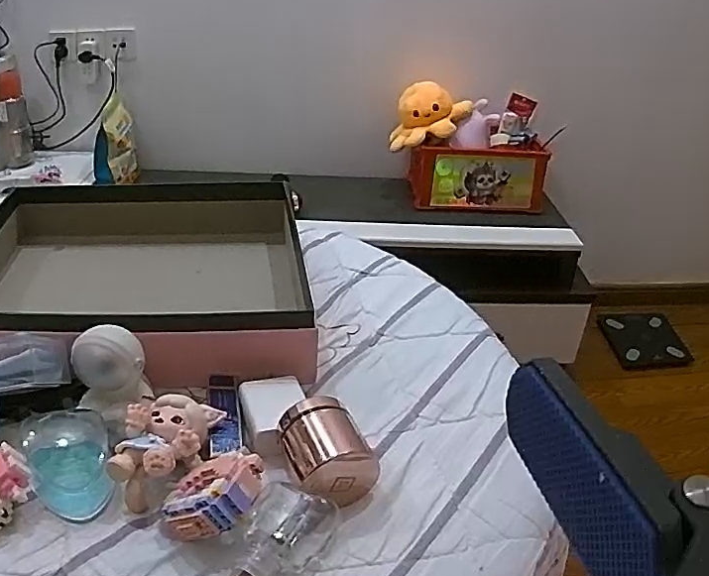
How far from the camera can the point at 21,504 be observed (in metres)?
0.294

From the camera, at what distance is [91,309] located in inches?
18.17

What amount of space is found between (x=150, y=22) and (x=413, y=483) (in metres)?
1.409

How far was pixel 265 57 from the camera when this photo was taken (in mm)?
1452

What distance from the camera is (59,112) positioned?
147.5 cm

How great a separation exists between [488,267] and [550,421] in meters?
1.313

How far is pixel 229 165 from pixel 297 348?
49.93 inches

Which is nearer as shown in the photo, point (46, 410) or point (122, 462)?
point (122, 462)

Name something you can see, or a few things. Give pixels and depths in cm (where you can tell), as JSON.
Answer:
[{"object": "rose-gold canister", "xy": [326, 449], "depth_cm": 31.8}, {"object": "shallow pink-sided box", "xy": [218, 356], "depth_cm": 39.8}, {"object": "small glass bottle", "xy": [285, 533]}]

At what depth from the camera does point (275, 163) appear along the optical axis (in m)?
1.590

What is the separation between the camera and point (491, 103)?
154.1cm

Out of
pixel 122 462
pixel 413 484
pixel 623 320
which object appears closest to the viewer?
pixel 122 462

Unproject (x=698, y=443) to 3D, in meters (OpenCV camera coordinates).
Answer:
(0.869, 0.414, 1.327)

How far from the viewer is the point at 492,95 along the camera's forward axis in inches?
60.23

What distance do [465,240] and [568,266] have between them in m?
0.270

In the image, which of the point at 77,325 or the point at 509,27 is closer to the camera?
the point at 77,325

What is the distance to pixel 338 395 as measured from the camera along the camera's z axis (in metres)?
0.414

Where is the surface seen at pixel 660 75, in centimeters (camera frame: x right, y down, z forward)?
(90.1, -55.5, 151.9)
